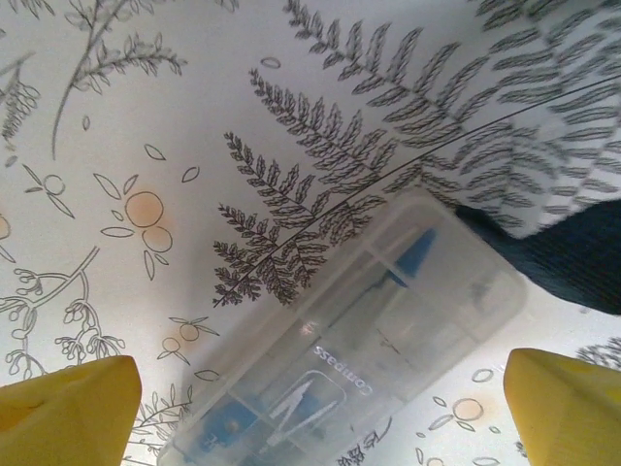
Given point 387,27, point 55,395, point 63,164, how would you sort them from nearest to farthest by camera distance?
point 55,395 < point 387,27 < point 63,164

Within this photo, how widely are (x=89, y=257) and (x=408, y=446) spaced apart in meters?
0.125

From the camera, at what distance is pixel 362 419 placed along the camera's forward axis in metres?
0.126

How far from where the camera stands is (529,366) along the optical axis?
0.272 ft

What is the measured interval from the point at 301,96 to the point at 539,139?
63 mm

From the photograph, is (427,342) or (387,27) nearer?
(387,27)

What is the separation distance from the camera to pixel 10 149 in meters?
0.116

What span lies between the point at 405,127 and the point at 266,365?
8.1cm

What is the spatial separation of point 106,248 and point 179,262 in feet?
0.082

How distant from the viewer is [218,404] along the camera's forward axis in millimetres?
122

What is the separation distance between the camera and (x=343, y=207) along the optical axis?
0.108m

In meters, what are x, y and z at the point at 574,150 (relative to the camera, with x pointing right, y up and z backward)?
(0.067, 0.021, -0.096)

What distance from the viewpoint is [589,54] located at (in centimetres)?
9.0

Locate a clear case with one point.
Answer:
(358, 340)

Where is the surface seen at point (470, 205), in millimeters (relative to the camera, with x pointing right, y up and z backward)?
(43, 8, -103)

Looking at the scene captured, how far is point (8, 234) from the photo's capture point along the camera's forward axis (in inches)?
4.92

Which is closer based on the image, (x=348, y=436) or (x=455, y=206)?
(x=455, y=206)

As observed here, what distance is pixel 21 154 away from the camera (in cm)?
11.6
